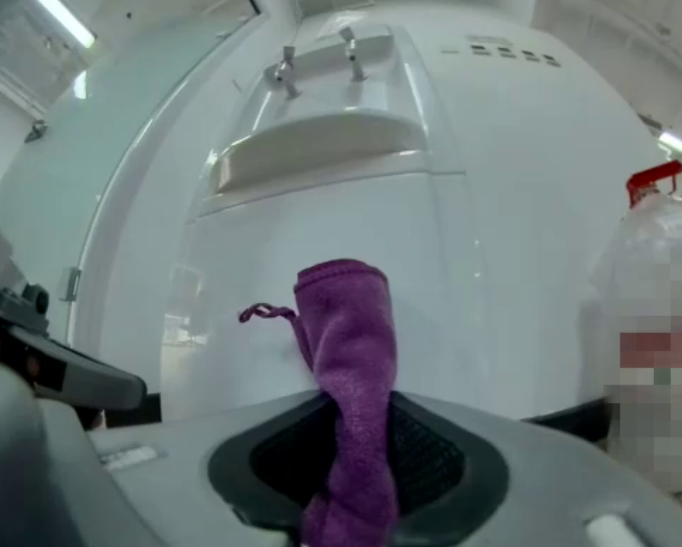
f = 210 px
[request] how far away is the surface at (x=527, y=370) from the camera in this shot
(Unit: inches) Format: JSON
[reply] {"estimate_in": 3.6}
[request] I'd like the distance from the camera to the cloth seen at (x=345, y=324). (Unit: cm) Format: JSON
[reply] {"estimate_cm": 9.7}
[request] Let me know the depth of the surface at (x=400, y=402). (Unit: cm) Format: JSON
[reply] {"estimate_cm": 8.1}
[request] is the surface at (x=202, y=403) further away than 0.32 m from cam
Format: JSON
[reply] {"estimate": false}
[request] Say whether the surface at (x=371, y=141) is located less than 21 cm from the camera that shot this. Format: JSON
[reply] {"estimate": true}
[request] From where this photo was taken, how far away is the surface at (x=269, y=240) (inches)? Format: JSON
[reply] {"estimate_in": 6.6}
